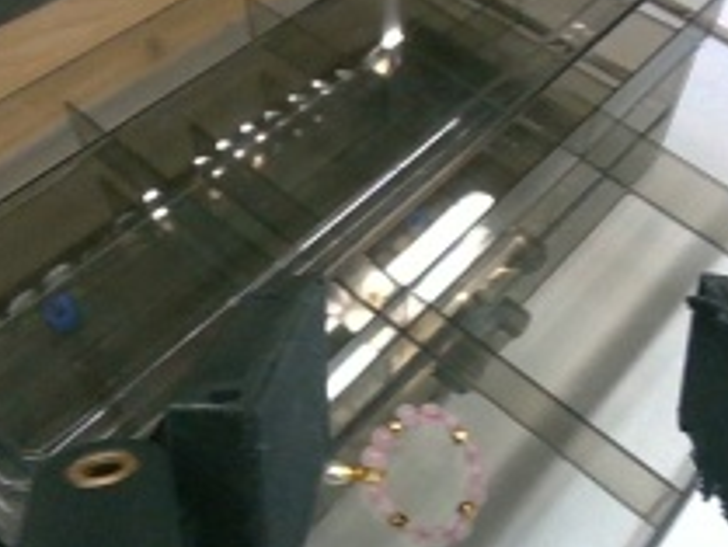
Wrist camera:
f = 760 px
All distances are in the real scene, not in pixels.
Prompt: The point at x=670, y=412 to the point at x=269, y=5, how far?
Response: 196 millimetres

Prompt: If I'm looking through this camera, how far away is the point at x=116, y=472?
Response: 70 millimetres

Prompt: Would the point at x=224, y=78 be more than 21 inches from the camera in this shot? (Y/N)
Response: N

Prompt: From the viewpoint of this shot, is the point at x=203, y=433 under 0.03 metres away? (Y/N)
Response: N

